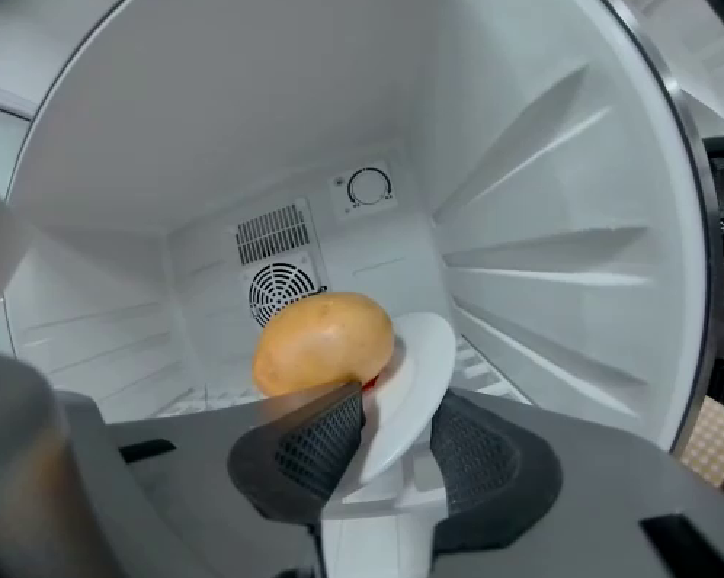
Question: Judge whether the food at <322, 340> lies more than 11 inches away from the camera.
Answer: No

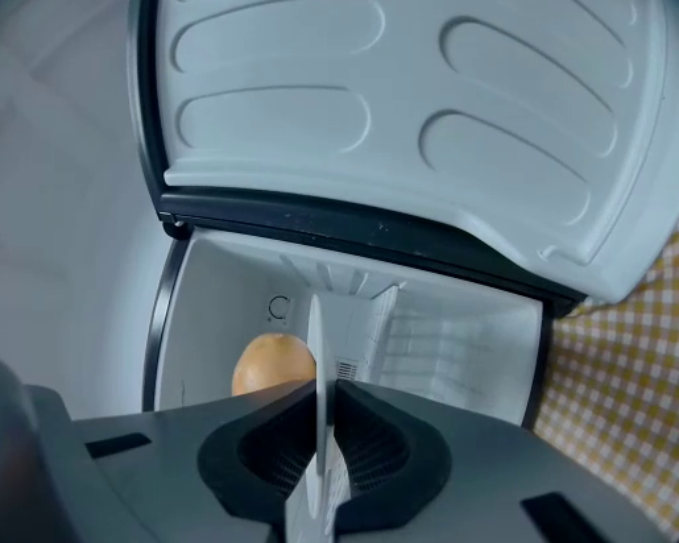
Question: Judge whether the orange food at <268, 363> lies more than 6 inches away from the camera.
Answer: No

